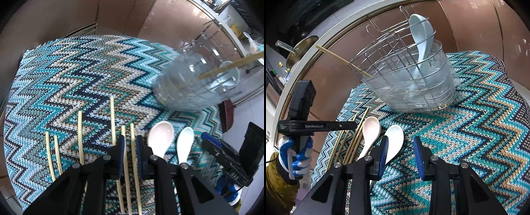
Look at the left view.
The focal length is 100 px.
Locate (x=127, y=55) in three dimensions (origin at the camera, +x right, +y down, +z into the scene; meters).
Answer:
(-0.007, -0.116, 0.190)

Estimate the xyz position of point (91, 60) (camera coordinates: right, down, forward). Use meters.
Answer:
(-0.074, -0.096, 0.163)

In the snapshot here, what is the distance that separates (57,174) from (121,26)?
70.7 centimetres

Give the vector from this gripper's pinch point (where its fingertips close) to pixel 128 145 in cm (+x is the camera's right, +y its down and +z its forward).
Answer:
(-0.3, 1.3, 1.0)

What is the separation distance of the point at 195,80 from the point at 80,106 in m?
0.159

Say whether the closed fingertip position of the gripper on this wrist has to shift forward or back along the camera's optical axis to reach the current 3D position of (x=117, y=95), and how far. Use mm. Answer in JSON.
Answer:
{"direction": "forward", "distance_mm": 28}

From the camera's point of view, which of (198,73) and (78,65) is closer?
(198,73)

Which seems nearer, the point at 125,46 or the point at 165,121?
the point at 165,121

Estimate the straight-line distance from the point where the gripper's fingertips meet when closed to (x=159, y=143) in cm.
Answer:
4.6

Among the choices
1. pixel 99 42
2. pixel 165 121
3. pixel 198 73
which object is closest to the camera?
pixel 198 73

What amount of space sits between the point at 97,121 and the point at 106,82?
2.57 inches

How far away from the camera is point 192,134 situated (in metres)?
0.164

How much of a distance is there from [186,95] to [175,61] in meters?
0.050

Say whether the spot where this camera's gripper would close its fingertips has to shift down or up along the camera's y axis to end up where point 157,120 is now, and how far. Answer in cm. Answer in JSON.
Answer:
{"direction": "up", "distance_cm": 2.0}

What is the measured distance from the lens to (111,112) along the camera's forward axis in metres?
0.144

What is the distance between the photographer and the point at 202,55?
3.18 inches

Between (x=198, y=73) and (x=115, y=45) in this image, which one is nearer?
(x=198, y=73)

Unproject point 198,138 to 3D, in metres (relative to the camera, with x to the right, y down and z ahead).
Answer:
(0.155, 0.061, 0.187)

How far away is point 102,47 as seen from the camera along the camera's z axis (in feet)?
0.587

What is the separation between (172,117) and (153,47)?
0.618 ft

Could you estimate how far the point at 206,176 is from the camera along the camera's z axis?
163mm

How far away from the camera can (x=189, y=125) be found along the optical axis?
188mm

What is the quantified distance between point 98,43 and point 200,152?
0.333 meters

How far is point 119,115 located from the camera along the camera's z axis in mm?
149

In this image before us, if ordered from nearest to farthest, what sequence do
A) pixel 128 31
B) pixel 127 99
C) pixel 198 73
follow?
1. pixel 198 73
2. pixel 127 99
3. pixel 128 31

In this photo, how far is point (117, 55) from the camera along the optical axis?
0.601ft

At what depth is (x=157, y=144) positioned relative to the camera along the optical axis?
14.0 centimetres
